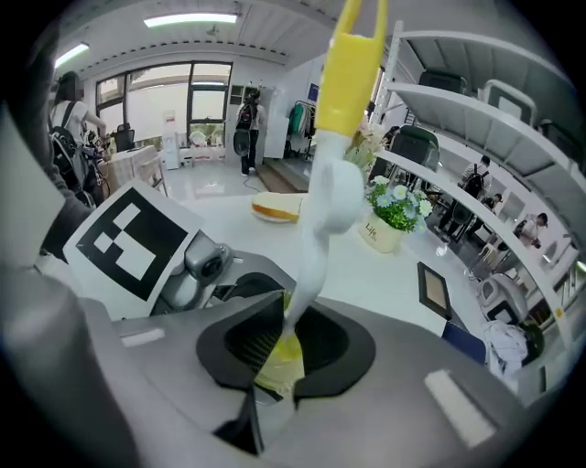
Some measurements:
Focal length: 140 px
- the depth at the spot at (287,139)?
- 316.9 cm
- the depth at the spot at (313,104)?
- 287.3 cm
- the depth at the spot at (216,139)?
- 289.0 cm
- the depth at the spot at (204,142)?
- 277.1 cm
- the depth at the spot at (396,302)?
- 22.7 cm
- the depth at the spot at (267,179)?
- 246.9 cm
